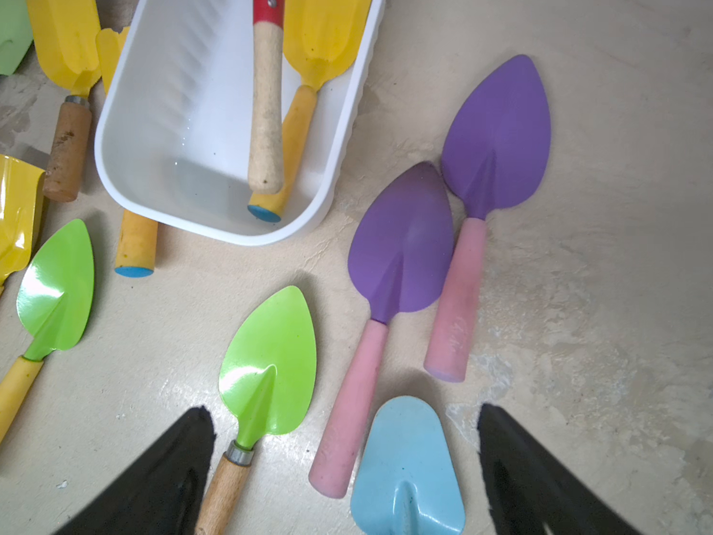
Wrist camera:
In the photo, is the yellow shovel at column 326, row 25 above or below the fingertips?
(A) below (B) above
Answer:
B
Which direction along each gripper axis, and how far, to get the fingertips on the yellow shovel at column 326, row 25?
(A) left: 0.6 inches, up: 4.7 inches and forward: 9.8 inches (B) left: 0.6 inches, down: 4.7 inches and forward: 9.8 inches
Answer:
A
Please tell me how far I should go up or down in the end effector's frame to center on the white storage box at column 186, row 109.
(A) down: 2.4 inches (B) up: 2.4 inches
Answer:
B
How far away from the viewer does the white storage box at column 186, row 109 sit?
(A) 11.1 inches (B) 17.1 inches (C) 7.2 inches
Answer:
A
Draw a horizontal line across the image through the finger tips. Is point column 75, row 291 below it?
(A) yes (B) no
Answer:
B
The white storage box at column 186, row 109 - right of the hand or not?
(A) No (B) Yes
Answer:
A
